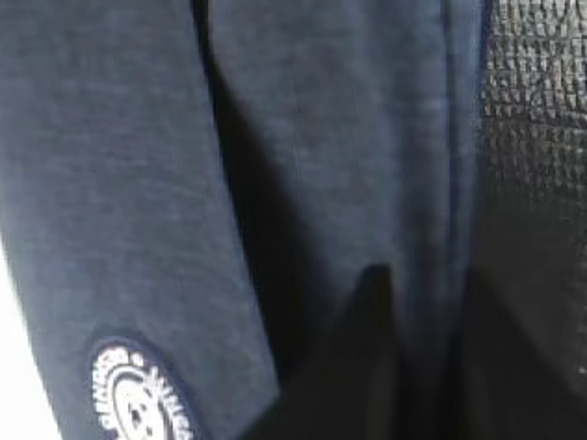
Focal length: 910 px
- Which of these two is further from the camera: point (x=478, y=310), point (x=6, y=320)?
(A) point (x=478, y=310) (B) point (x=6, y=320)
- (B)
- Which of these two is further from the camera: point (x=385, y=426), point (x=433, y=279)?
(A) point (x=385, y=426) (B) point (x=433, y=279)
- (B)
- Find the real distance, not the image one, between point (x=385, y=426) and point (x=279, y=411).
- 10 mm
